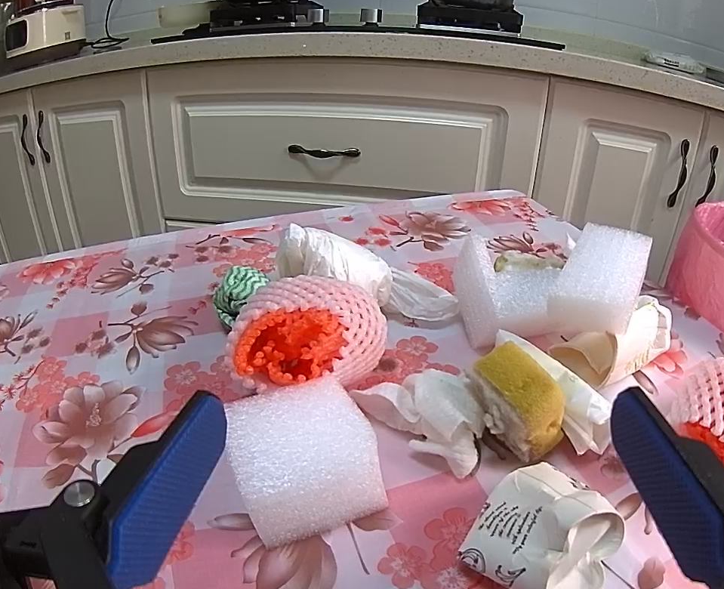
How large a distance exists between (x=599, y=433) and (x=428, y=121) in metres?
0.619

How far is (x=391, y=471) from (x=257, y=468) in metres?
0.087

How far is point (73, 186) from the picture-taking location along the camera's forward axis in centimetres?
95.5

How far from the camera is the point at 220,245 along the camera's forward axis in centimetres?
47.9

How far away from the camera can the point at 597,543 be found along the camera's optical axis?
6.47 inches

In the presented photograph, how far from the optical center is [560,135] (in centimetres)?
69.3

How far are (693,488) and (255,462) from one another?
0.174m

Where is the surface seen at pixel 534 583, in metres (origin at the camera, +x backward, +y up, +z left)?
(-0.153, -0.119, -0.065)

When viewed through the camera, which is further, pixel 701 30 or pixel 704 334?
pixel 701 30

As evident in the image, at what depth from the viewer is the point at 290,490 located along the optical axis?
0.641ft

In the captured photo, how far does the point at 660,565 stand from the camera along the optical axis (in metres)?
0.179

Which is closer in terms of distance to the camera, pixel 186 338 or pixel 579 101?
pixel 186 338

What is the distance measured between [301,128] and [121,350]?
1.847 feet

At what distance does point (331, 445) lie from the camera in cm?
20.7

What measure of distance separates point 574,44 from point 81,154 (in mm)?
1291

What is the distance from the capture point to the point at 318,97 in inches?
29.26

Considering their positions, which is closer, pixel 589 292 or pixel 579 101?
pixel 589 292

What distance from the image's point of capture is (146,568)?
7.3 centimetres

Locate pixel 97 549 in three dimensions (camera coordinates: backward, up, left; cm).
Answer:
(-6.1, -4.3, 4.6)

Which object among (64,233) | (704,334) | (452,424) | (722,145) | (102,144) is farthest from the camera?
(64,233)

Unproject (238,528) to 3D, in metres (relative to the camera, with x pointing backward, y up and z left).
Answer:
(-0.218, -0.123, 0.068)

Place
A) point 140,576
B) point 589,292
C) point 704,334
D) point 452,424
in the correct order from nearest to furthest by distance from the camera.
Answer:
point 140,576, point 452,424, point 589,292, point 704,334

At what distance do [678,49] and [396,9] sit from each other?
32.98 inches
